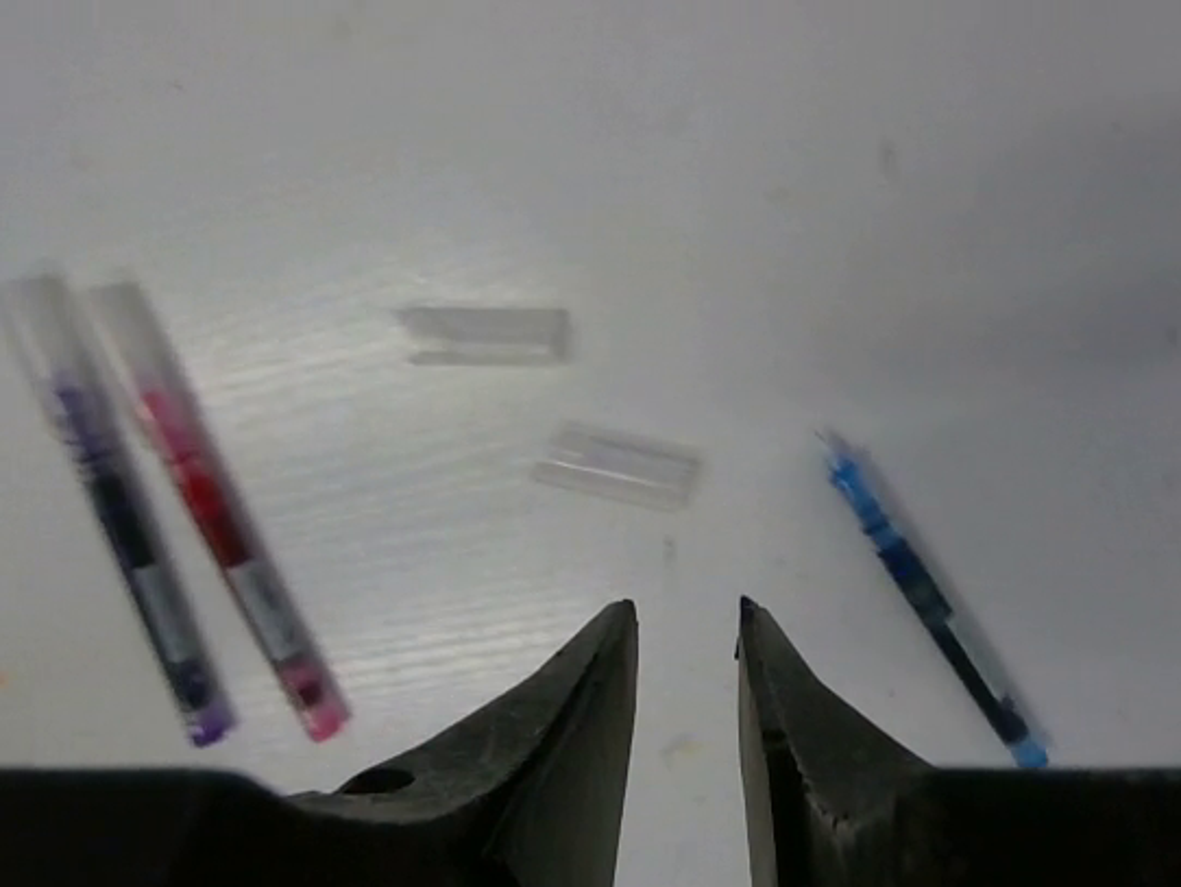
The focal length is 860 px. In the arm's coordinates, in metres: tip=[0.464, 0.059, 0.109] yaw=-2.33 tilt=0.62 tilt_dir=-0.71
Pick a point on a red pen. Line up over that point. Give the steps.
Red pen: at (123, 317)
Spot straight below the gripper: (712, 498)
Error right in the image ≈ -0.162 m
Error up in the image ≈ 0.052 m
Image right, in the arm's axes = (cos(yaw), sin(yaw)) = (cos(-2.33), sin(-2.33)) = (-0.688, -0.725)
Image up, in the arm's axes = (-sin(yaw), cos(yaw)) = (0.725, -0.688)
Move = error right × image right + error up × image up = -0.162 × (-0.688, -0.725) + 0.052 × (0.725, -0.688) = (0.149, 0.082) m
New position = tip + move = (0.464, 0.059) + (0.149, 0.082) = (0.613, 0.141) m
Distance to move = √(0.149² + 0.082²) = 0.170 m
Lined up already (within 0.02 m)? 0.170 ≥ 0.02, so no
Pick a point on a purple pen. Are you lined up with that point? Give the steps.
Purple pen: at (35, 306)
Spot straight below the gripper: (712, 498)
Error right in the image ≈ -0.186 m
Error up in the image ≈ 0.055 m
Image right, in the arm's axes = (cos(yaw), sin(yaw)) = (cos(-2.33), sin(-2.33)) = (-0.688, -0.725)
Image up, in the arm's axes = (-sin(yaw), cos(yaw)) = (0.725, -0.688)
Move = error right × image right + error up × image up = -0.186 × (-0.688, -0.725) + 0.055 × (0.725, -0.688) = (0.168, 0.097) m
New position = tip + move = (0.464, 0.059) + (0.168, 0.097) = (0.632, 0.156) m
Distance to move = √(0.168² + 0.097²) = 0.194 m
Lined up (within 0.02 m)? 0.194 ≥ 0.02, so no
